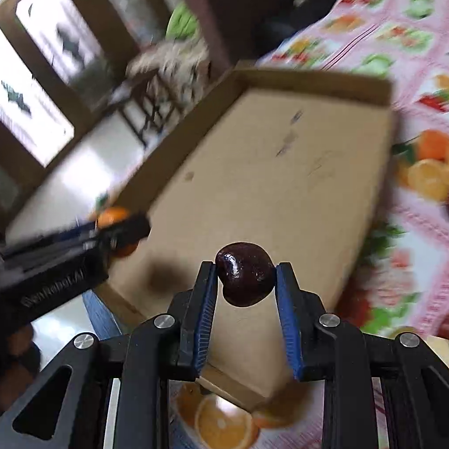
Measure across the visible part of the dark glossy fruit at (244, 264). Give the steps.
True span ≈ 2.8 cm
Edges: (238, 242), (255, 304)
Span in the image = √((255 - 238)² + (304 - 242)²) = 64 px
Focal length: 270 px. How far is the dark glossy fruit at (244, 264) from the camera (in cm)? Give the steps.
Distance = focal length × true span / span in the image = 270 × 2.8 / 64 = 11.8 cm
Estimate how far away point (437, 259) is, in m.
0.154
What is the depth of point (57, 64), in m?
2.017
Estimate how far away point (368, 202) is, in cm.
16.1
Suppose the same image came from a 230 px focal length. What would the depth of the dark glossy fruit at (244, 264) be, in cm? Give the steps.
Distance = focal length × true span / span in the image = 230 × 2.8 / 64 = 10.1 cm
